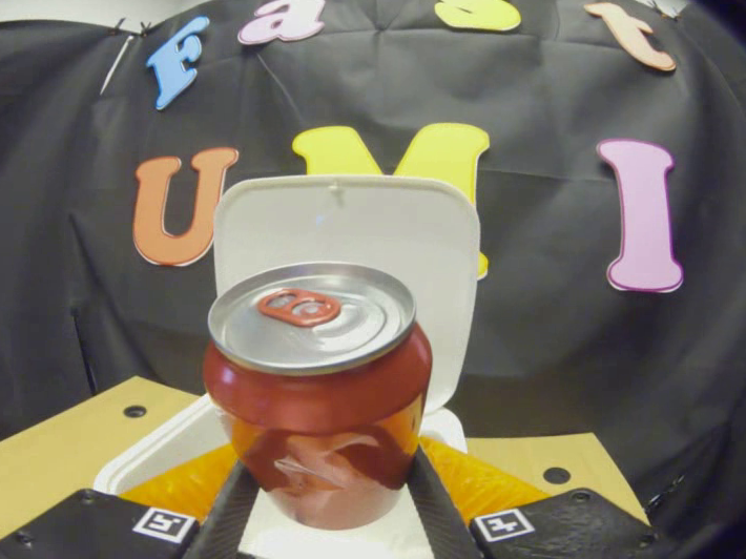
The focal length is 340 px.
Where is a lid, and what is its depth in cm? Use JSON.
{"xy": [312, 316], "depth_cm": 8.7}
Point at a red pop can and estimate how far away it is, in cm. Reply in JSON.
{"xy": [316, 364], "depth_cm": 7.2}
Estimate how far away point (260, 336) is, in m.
0.082
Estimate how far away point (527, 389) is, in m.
0.503
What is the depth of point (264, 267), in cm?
24.1
